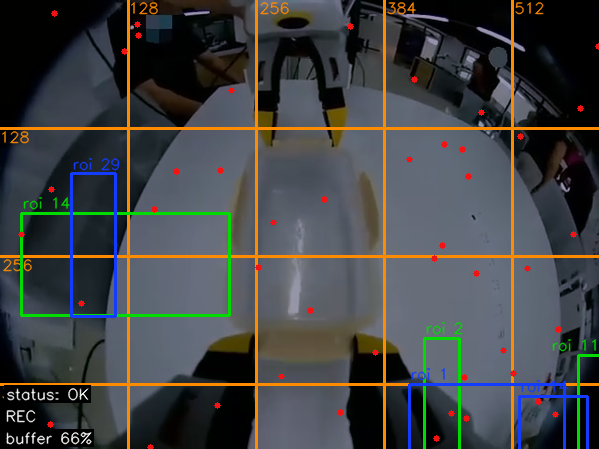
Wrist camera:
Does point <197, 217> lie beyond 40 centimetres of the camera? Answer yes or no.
No
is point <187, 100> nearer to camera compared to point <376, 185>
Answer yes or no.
No
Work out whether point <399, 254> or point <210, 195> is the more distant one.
Point <210, 195>
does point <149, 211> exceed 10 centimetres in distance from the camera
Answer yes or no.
Yes
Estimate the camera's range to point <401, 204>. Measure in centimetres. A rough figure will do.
25 centimetres
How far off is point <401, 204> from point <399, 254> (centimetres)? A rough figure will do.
8 centimetres
